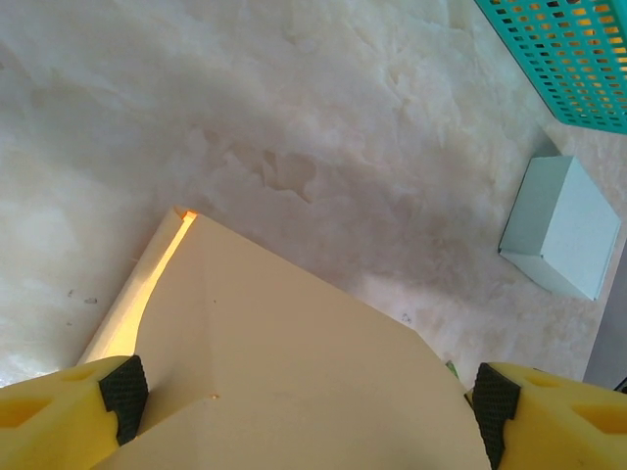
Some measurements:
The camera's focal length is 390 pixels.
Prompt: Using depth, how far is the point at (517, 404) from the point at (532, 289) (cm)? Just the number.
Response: 41.7

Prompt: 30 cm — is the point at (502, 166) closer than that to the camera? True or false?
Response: false

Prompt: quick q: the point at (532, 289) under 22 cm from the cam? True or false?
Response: false

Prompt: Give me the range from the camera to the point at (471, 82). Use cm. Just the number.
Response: 32.0

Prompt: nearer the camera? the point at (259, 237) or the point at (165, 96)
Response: point at (165, 96)

